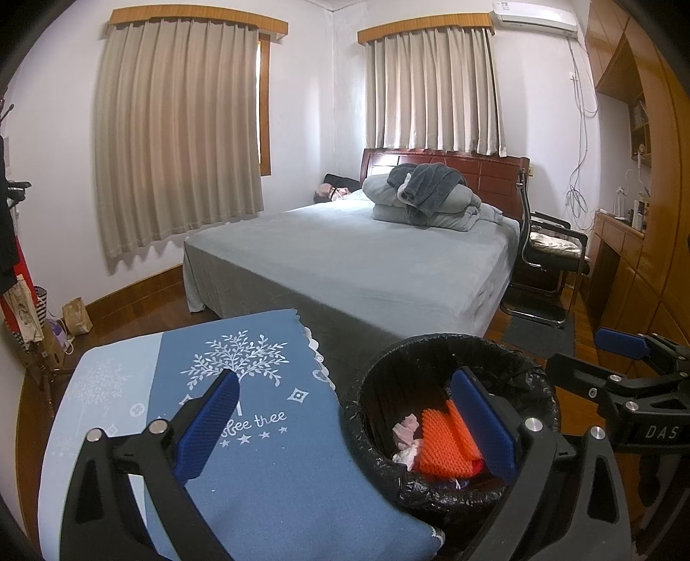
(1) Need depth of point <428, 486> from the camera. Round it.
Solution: 22 centimetres
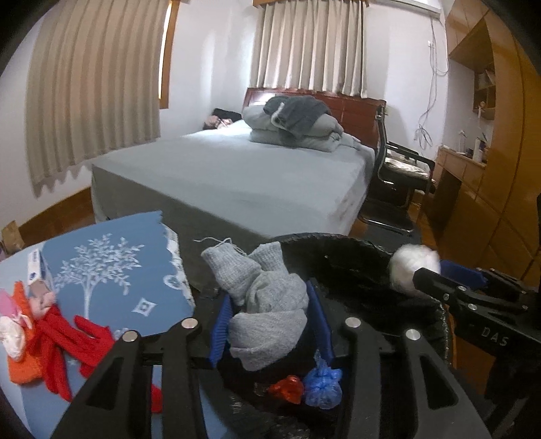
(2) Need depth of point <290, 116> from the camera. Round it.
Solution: 121 centimetres
